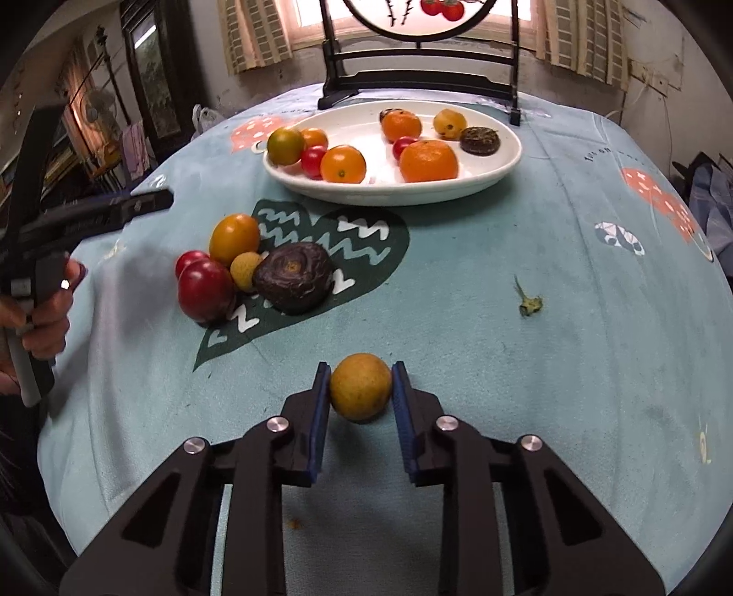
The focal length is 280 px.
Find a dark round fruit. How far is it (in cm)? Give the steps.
Location: (293, 278)
Edge pixels: (272, 303), (322, 248)
Span in the image = √((322 − 272)² + (303 − 248)²) = 74 px
True span ≈ 4.4 cm
Depth = focal length × true span ÷ span in the image = 280 × 4.4 ÷ 74 = 16.6 cm
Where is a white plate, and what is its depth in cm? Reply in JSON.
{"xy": [349, 125], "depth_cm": 32.1}
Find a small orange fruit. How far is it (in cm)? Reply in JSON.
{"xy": [423, 160], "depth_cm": 18.3}
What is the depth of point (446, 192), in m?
0.171
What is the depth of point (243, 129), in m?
0.391
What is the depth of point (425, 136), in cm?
28.4
